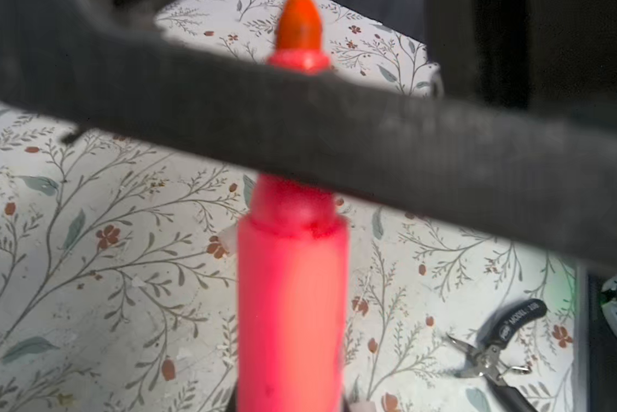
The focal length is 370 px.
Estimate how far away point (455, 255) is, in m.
0.291
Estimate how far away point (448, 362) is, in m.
0.241
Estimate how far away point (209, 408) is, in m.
0.203
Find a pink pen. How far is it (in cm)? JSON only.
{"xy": [291, 230], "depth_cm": 5.1}
